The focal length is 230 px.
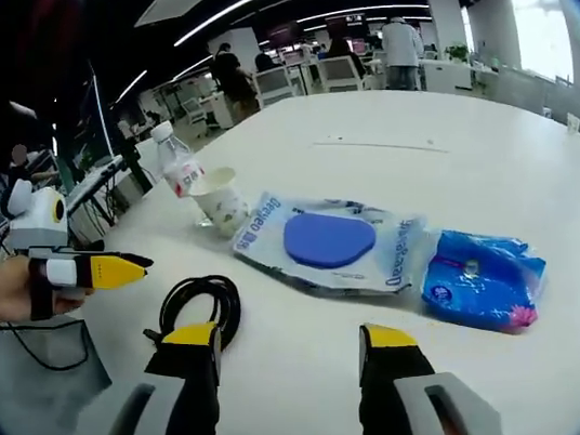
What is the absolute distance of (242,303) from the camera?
22.4cm

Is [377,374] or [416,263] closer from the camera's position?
[377,374]

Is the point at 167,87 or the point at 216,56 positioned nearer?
the point at 216,56

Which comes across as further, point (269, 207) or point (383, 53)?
point (383, 53)

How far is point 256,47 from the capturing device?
4.376m

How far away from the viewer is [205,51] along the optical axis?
4.091 m

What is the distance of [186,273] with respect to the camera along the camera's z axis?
0.281 m

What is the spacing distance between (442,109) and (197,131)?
475.0 centimetres

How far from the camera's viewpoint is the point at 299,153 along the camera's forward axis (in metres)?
0.471

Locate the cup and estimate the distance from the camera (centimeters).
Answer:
(219, 199), 27.0 centimeters

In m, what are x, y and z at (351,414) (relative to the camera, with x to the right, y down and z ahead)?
(0.046, 0.145, 0.116)

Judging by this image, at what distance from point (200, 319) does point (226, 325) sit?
0.042 metres

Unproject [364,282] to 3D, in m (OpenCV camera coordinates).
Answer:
(0.066, 0.058, 0.190)

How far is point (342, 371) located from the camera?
0.147 m

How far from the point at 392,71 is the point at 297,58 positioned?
1.585 meters

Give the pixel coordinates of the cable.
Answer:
[200, 303]

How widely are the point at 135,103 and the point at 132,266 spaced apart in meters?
5.820

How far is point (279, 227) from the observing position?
0.288 meters

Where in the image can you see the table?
(538, 157)

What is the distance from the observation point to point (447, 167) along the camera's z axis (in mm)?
307

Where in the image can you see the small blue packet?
(485, 279)
